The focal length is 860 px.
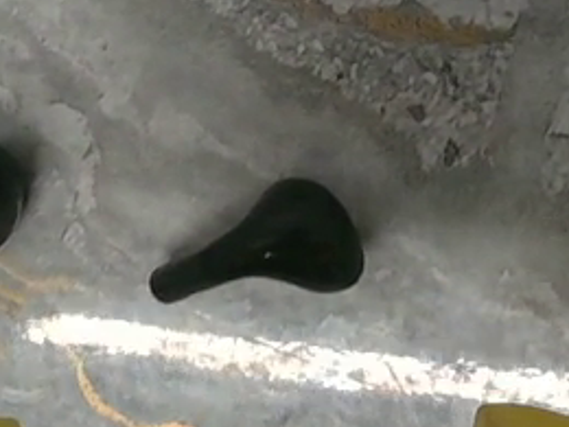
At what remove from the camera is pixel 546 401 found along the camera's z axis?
11.9cm

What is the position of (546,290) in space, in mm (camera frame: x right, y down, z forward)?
(34, 10, 113)

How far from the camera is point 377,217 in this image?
0.12 metres

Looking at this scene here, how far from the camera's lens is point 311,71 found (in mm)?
112

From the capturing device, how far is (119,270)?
131 millimetres

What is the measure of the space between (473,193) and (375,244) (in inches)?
0.60

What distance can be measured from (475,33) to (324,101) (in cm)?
2.1

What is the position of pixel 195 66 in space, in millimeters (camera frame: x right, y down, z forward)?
(-12, -20, 117)

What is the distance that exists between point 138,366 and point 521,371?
0.06 m

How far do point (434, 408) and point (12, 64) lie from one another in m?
0.08

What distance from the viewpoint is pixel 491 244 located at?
113 mm

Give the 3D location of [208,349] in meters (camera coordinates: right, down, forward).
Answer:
(-0.012, 0.020, 0.131)

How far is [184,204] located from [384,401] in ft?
0.13

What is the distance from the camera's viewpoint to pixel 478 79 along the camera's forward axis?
0.349ft

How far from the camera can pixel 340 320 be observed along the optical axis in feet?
0.41

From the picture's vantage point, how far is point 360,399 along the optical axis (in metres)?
0.13

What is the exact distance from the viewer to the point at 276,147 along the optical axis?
117 mm

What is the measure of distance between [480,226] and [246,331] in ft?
0.12
